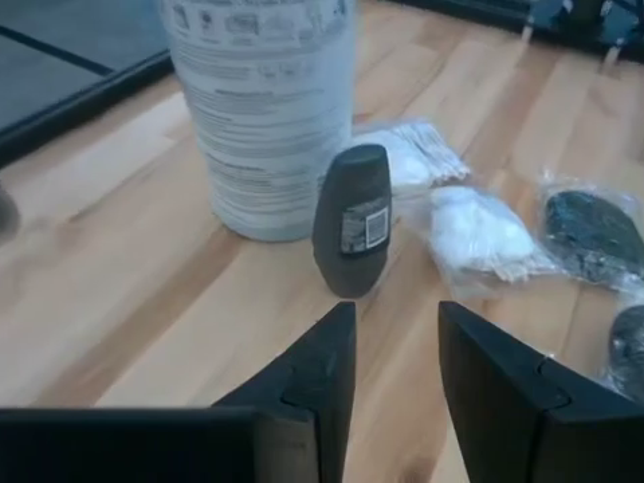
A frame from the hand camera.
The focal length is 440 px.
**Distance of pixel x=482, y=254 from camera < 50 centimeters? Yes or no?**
Yes.

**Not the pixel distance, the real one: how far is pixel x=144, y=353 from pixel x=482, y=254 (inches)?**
roughly 8.6 inches

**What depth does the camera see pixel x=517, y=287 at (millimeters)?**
I'd say 288 millimeters.

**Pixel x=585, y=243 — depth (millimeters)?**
Estimated at 309 millimeters.

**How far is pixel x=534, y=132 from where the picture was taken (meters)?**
0.410 meters from the camera.

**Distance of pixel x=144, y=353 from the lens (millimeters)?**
It's about 267 millimeters away.

